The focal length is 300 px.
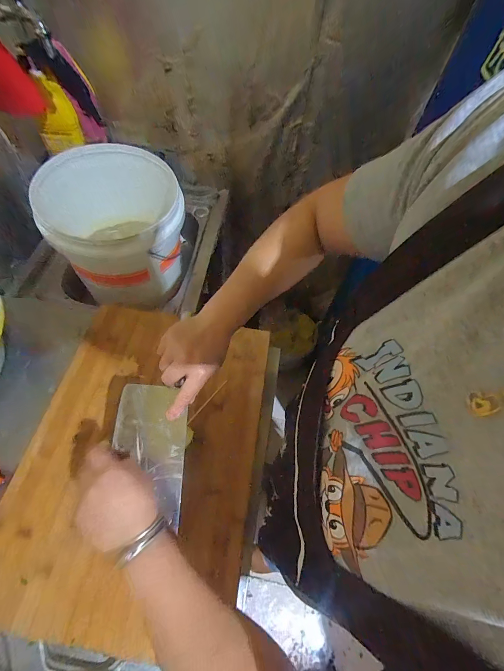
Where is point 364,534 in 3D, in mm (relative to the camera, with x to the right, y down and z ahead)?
(66, 120, 170)

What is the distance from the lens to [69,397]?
49.7 centimetres

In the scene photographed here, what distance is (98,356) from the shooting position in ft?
1.777

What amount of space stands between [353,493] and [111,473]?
0.234 metres

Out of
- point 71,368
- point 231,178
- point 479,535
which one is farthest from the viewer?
point 231,178

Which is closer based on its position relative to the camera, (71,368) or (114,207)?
(71,368)

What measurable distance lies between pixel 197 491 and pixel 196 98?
1179 millimetres

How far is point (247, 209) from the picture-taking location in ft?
3.128

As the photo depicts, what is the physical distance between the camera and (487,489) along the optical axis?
0.144 metres

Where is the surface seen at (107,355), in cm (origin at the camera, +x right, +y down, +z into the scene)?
(-27.5, 4.1, 54.8)

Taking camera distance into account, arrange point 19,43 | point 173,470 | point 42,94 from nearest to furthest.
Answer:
point 173,470, point 19,43, point 42,94

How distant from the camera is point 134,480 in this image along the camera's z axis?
0.955ft

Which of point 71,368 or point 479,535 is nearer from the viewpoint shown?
point 479,535

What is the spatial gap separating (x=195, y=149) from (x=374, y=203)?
1.007 m

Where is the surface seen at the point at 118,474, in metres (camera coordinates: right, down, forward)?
(-0.139, 0.145, 0.287)

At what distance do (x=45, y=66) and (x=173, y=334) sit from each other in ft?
2.879

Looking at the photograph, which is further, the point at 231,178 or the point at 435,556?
the point at 231,178

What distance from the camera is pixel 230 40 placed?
93.8cm

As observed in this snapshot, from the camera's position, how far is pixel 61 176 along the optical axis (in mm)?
764

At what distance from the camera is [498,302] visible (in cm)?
16.5

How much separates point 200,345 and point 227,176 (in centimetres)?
102.6

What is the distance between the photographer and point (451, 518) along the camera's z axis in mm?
148

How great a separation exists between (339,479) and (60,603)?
0.421 m
